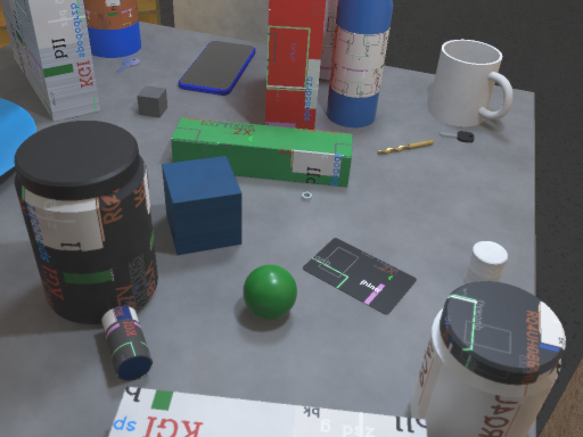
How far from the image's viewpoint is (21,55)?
0.76 m

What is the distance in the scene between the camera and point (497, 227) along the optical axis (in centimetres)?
59.8

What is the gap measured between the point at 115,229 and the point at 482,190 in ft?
1.28

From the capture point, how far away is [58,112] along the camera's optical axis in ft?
2.29

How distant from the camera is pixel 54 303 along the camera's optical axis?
46.7cm

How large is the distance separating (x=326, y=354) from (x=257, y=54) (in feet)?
1.75

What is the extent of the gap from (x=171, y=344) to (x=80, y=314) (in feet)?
0.23

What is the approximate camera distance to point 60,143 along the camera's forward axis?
42.5 centimetres

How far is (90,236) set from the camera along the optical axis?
41.6 centimetres

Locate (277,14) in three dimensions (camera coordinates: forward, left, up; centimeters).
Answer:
(61.2, 1.4, 20.4)

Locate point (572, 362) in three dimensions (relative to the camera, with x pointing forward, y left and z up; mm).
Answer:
(1569, -712, -365)

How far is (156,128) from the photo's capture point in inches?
27.73

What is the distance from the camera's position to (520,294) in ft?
1.26

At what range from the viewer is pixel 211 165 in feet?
1.80

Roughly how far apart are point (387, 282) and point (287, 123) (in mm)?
245

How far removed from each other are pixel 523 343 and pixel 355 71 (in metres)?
0.41

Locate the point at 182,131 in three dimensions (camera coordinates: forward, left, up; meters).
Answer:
(0.628, 0.111, 0.089)
